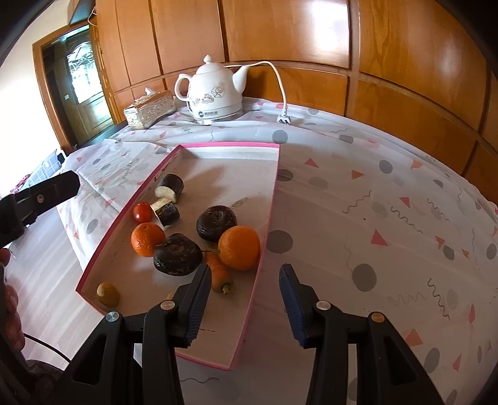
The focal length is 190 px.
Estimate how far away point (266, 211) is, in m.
0.23
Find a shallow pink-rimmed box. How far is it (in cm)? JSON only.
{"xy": [236, 174], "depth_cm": 28.3}
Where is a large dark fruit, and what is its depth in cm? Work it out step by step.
Pixel: (217, 218)
Endpoints: (200, 235), (230, 209)
Size in pixels = sqrt((230 - 200)^2 + (235 - 209)^2) = 40 px
Real size: about 4.2 cm
Depth = focal length * real size / size in pixels = 190 * 4.2 / 40 = 19.9 cm
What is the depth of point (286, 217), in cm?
22.4
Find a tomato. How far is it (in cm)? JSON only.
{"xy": [142, 211], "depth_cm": 22.0}
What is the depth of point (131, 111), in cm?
49.9
